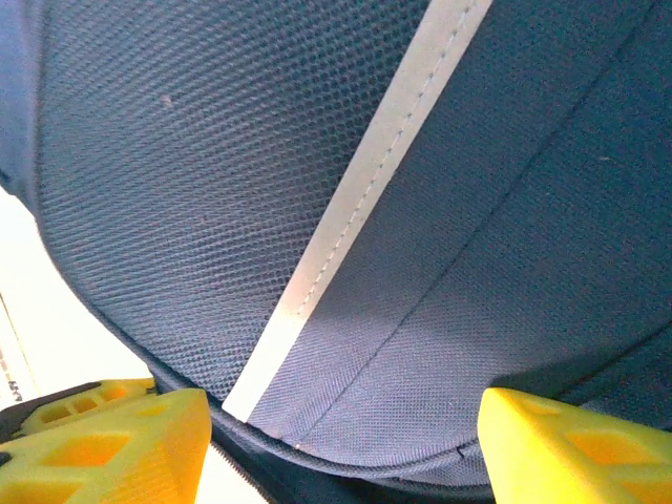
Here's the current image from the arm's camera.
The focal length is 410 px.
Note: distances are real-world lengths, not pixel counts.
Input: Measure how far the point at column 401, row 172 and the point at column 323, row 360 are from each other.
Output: 5.2 centimetres
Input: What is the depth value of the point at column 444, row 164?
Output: 8.0 centimetres
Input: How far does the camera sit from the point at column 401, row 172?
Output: 8.3 centimetres
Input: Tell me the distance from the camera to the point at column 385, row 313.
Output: 9.5 centimetres
